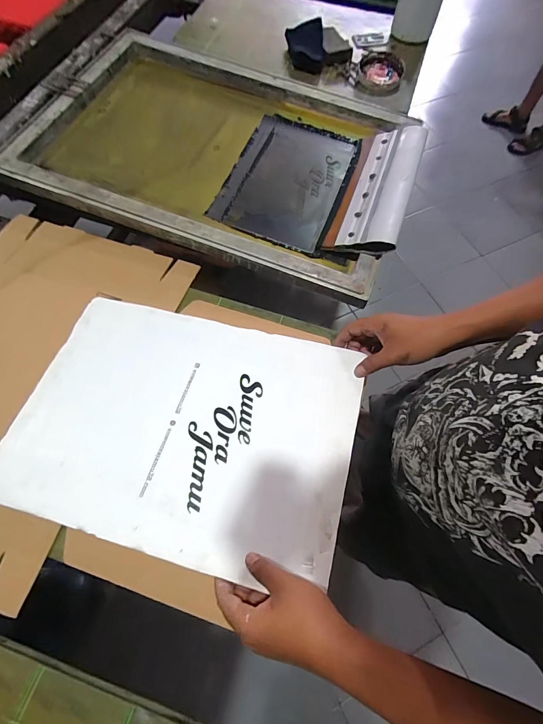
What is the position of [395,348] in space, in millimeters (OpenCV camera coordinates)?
(147, -15, 404)

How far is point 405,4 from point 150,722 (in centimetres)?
133.8

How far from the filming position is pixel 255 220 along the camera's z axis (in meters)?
0.608

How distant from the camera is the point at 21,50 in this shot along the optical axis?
739 millimetres

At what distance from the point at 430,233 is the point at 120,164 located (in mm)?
1651

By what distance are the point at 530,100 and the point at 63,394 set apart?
273.0cm

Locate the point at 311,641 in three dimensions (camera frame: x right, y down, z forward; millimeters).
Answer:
(32, 230, 271)

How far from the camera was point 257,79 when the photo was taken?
714 millimetres

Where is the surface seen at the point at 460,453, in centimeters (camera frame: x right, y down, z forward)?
(16.1, 7.9, 28.7)

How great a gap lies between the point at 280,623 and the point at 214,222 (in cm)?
55.1

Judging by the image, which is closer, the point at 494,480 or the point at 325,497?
the point at 494,480

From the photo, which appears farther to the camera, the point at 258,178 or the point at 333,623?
the point at 258,178

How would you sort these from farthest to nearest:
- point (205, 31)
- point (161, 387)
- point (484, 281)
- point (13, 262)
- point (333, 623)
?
point (484, 281) > point (205, 31) > point (13, 262) > point (161, 387) > point (333, 623)

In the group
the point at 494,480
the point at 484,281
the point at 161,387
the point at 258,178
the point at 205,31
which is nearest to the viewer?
the point at 494,480

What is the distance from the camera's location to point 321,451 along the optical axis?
39.9cm

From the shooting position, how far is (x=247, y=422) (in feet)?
1.371

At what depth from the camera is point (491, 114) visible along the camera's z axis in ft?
7.109

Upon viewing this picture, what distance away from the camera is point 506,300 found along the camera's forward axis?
1.226 ft

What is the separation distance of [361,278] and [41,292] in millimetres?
500

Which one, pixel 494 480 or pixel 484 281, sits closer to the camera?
pixel 494 480

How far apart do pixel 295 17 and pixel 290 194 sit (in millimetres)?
691

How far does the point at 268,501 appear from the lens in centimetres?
37.5

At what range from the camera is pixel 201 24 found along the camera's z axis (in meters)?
0.896
